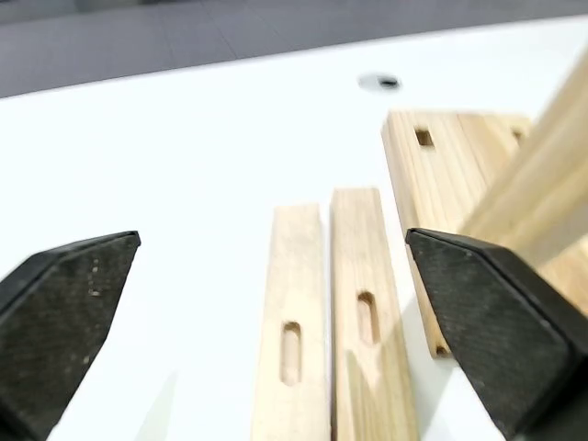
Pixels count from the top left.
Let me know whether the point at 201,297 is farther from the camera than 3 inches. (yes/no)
yes
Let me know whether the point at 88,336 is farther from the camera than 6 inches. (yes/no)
no
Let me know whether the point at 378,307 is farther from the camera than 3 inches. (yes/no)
yes
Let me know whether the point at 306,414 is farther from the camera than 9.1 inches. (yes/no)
no
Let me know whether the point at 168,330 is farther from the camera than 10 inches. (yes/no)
no
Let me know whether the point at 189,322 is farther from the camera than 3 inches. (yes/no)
yes
